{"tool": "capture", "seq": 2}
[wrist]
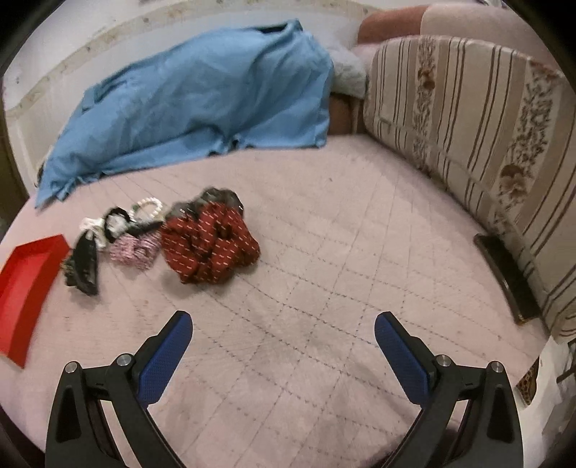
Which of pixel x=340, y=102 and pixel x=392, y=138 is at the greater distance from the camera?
That's pixel x=340, y=102.
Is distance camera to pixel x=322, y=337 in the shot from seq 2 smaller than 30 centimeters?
Yes.
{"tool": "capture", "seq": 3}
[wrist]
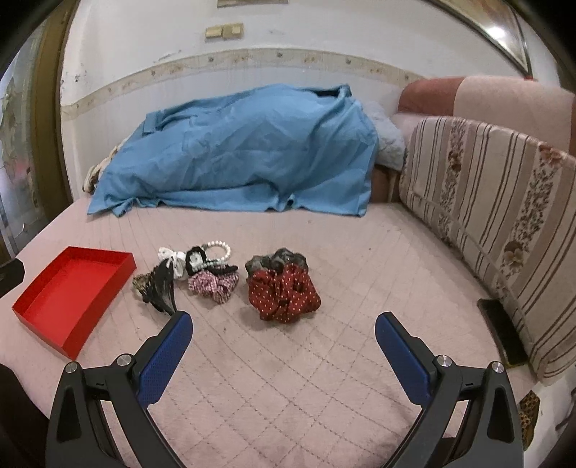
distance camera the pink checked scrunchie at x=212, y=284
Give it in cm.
Close to 30.1 centimeters.
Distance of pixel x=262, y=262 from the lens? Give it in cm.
Looks like 33.6 centimeters.
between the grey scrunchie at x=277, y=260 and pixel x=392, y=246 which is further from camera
Pixel x=392, y=246 is the farther one.
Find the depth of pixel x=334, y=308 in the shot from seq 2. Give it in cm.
Pixel x=334, y=308 in the shot from seq 2 sits about 19.0 centimeters away.
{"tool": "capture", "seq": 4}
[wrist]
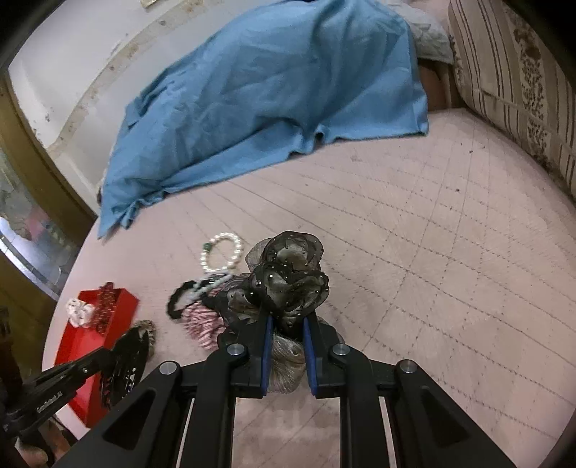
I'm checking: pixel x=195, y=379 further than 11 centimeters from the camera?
No.
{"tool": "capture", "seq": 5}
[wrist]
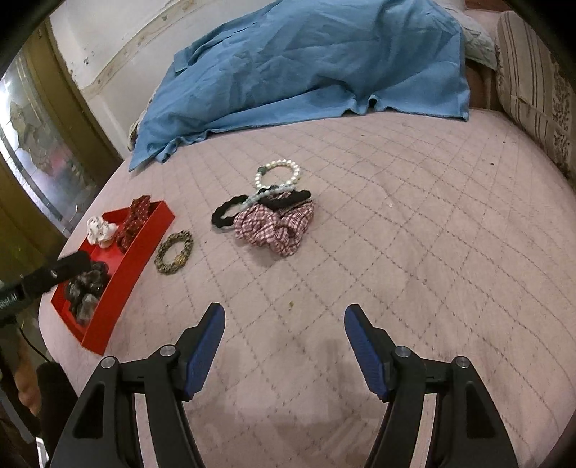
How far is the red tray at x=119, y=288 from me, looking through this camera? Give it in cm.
Estimated at 21.4 centimeters.
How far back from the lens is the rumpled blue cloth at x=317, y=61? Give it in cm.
I'd estimate 33.2 centimeters.
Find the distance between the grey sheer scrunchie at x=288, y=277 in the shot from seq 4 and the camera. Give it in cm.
Roughly 11.3 centimeters.
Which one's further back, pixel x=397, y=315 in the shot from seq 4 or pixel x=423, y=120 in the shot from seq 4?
Pixel x=423, y=120 in the shot from seq 4 lies farther out.
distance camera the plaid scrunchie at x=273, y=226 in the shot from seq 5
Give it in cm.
The depth is 18.7 centimeters.
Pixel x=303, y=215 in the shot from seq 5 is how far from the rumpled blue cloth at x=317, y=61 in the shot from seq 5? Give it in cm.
My estimate is 38.1 centimeters.
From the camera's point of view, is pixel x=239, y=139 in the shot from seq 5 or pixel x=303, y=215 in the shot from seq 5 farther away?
Pixel x=239, y=139 in the shot from seq 5, it's more distant.
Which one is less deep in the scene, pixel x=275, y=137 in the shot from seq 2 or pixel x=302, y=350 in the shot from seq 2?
Pixel x=302, y=350 in the shot from seq 2 is nearer.
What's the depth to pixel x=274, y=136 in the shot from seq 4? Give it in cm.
Estimated at 41.5 centimeters.
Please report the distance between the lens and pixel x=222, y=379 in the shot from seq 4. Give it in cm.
It's roughly 5.9 centimeters from the lens.
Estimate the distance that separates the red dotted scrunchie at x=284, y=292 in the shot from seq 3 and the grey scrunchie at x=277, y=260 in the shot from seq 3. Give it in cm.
Looks like 6.3 centimeters.
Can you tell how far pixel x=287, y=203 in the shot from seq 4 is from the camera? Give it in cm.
30.1 centimeters.
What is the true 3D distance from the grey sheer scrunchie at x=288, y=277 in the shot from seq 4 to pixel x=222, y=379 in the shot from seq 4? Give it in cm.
approx 6.4 centimeters
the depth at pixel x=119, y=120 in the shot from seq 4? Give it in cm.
It's 64.6 centimeters away.
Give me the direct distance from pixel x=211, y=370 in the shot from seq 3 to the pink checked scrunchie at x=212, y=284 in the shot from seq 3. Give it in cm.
Straight line: 12.5 centimeters.
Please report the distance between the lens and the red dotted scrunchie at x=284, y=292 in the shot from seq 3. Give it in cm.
The red dotted scrunchie at x=284, y=292 in the shot from seq 3 sits about 27.7 centimeters away.
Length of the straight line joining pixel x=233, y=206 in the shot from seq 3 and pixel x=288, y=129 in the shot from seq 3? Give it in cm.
~26.8 centimeters
